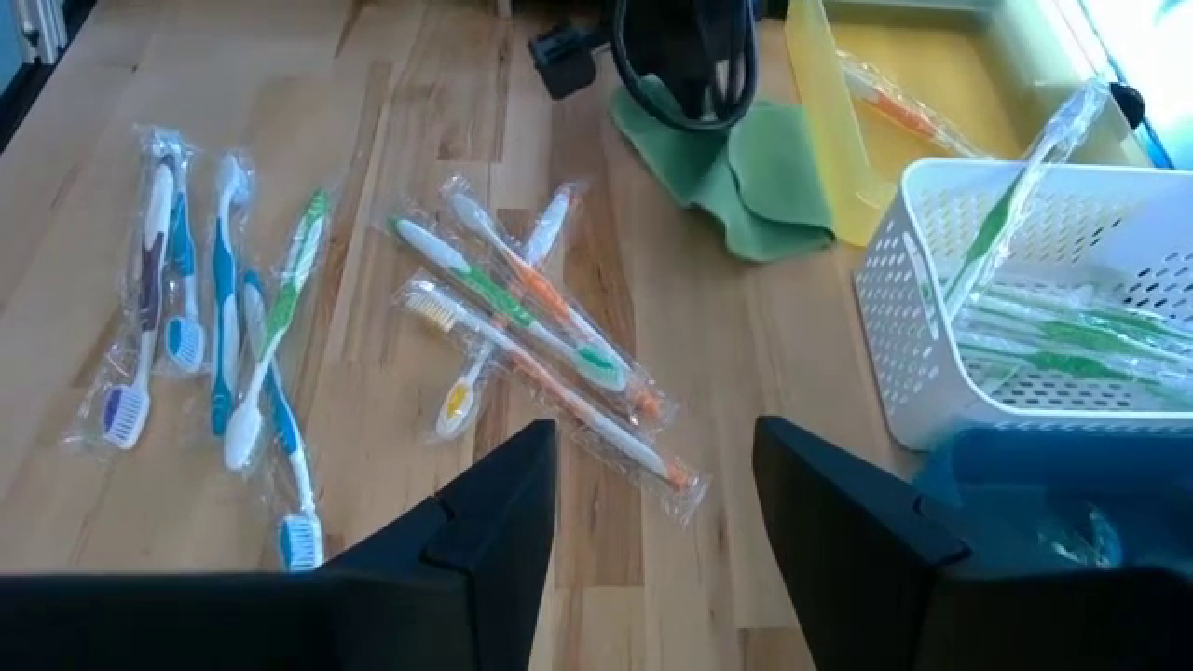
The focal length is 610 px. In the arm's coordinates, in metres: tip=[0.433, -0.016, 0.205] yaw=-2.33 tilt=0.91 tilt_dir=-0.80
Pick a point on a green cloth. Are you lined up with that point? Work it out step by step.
Green cloth: pixel (739, 174)
Going straight down, the gripper lands at: (609, 603)
Gap right in the image ≈ 0.085 m
Gap up in the image ≈ 0.261 m
Image right, in the arm's axes = (cos(yaw), sin(yaw)) = (cos(-2.33), sin(-2.33)) = (-0.688, -0.725)
Image up, in the arm's axes = (-sin(yaw), cos(yaw)) = (0.725, -0.688)
Move = gap right * image right + gap up * image up = 0.085 * (-0.688, -0.725) + 0.261 * (0.725, -0.688) = (0.131, -0.241) m
Target = tip + move = (0.433, -0.016) + (0.131, -0.241) = (0.564, -0.257) m
Length of the move = sqrt(0.131^2 + (-0.241)^2) = 0.274 m
Lined up (within 0.02 m)? 0.274 >= 0.02, so no
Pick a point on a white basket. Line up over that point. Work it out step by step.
White basket: pixel (1104, 243)
Going straight down, the gripper lands at: (609, 603)
Gap right in the image ≈ 0.308 m
Gap up in the image ≈ 0.204 m
Image right, in the arm's axes = (cos(yaw), sin(yaw)) = (cos(-2.33), sin(-2.33)) = (-0.688, -0.725)
Image up, in the arm's axes = (-sin(yaw), cos(yaw)) = (0.725, -0.688)
Move = gap right * image right + gap up * image up = 0.308 * (-0.688, -0.725) + 0.204 * (0.725, -0.688) = (-0.064, -0.364) m
Target = tip + move = (0.433, -0.016) + (-0.064, -0.364) = (0.369, -0.380) m
Length of the move = sqrt((-0.064)^2 + (-0.364)^2) = 0.370 m
Lined up already (within 0.02 m)? 0.370 >= 0.02, so no
